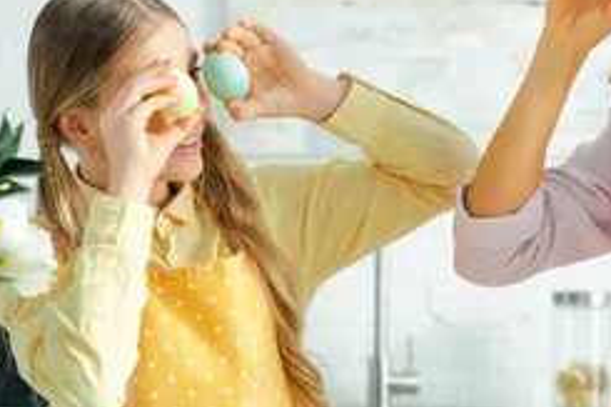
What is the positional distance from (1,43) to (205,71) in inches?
62.3

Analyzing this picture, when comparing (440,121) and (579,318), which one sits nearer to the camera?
(440,121)

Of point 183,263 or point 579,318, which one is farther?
point 579,318

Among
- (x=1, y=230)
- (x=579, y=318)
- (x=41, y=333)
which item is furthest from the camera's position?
(x=579, y=318)

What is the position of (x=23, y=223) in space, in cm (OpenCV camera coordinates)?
(-22, 2, 153)

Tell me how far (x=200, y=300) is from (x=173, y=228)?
0.11 meters

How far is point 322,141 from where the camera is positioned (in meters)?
3.47

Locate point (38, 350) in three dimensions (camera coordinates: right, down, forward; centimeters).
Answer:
(-25, 14, 183)

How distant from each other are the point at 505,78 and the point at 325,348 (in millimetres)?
595

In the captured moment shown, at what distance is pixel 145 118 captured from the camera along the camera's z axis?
1.91 metres

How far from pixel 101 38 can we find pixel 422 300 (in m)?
1.52

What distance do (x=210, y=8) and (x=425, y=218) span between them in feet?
4.70

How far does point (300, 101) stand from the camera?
2190mm

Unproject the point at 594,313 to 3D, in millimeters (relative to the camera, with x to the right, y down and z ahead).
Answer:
(513, 195, 3332)

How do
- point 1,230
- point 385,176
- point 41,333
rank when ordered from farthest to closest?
point 385,176 > point 41,333 > point 1,230

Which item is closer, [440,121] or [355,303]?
[440,121]

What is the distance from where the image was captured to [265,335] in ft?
6.68

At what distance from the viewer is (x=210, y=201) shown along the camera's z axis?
2103 millimetres

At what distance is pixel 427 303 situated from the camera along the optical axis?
3456 millimetres

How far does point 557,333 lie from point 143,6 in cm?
148

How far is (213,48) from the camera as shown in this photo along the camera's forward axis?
84.4 inches

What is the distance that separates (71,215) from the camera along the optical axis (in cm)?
205

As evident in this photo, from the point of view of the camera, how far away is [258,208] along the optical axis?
2109mm
